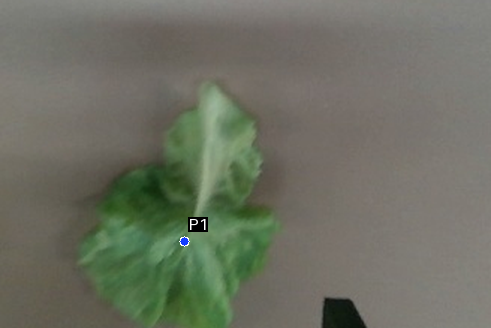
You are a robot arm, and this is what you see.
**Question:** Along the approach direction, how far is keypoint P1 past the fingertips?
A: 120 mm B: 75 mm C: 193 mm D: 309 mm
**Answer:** C

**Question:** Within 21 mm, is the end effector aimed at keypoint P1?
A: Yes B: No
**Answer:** B

